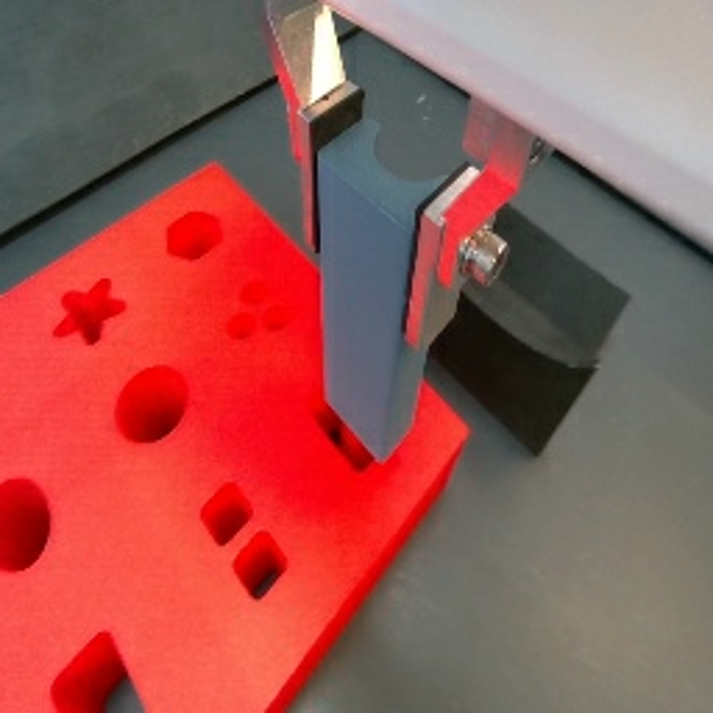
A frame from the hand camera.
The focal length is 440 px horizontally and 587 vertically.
<question>how about the spot at column 310, row 544, is it farther than 27 cm from the camera</question>
<answer>no</answer>
<question>how about the spot at column 371, row 680, is it farther than 10 cm from the camera</question>
<answer>yes</answer>
<question>how about the spot at column 455, row 204, is it farther than 6 cm from the camera</question>
<answer>yes</answer>
<question>how about the spot at column 396, row 580, is it farther than 40 cm from the camera</question>
<answer>no</answer>
<question>how about the spot at column 221, row 140, is it farther than 20 cm from the camera</question>
<answer>yes</answer>
<question>how about the spot at column 32, row 658, is it farther than 24 cm from the camera</question>
<answer>no</answer>
<question>Check whether the distance from the camera to the spot at column 405, row 157 exceeds 25 cm.</question>
<answer>yes</answer>
<question>I'd like to know the distance between the spot at column 396, row 580 and the spot at column 405, row 157. Use cm.</question>
<answer>28.8 cm</answer>
